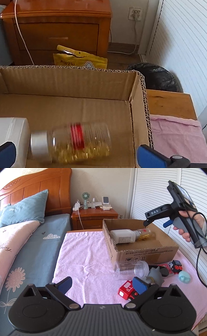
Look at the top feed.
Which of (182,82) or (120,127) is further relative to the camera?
(182,82)

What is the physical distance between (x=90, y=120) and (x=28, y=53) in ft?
2.288

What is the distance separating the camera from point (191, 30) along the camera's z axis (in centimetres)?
73.2

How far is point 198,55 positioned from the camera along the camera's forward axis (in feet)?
2.224

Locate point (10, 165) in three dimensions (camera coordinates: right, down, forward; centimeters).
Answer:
(-6.0, 5.3, 10.4)

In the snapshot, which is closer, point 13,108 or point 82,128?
point 82,128

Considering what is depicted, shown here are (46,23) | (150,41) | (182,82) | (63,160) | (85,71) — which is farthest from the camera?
(150,41)

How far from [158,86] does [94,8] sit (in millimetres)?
445

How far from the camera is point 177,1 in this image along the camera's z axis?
83.7 cm

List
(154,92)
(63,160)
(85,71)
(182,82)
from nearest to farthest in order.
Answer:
(63,160), (85,71), (154,92), (182,82)

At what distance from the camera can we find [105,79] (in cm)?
27.9

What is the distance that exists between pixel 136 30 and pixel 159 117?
1048 millimetres

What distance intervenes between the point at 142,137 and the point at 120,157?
47mm

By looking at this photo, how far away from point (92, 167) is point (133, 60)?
116.9 centimetres

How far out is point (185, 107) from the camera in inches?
13.18

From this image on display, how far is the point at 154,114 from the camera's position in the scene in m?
0.315

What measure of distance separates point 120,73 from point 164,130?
0.394 feet

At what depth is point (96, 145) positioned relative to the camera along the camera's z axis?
22.0cm

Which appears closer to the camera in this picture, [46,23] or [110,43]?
[46,23]

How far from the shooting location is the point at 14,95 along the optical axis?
0.296 m

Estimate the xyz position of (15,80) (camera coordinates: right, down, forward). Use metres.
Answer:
(-0.138, -0.007, 0.275)

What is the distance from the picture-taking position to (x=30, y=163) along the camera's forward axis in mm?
214

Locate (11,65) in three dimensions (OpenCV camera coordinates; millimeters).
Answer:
(-473, -106, 899)
